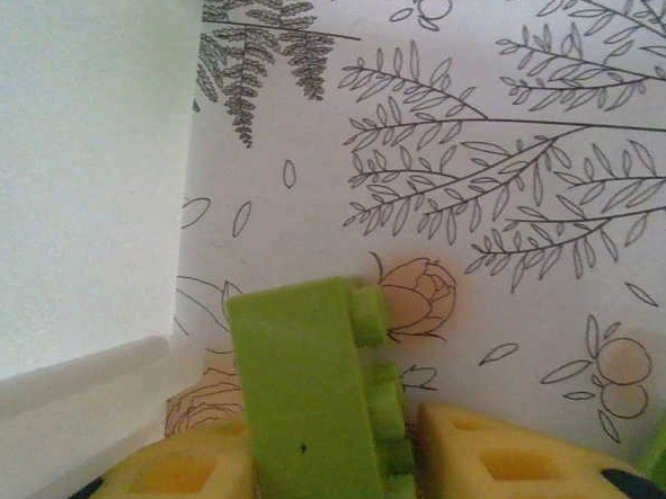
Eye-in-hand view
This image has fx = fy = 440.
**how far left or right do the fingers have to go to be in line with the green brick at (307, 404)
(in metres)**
0.007 to the left

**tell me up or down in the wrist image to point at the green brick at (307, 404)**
up

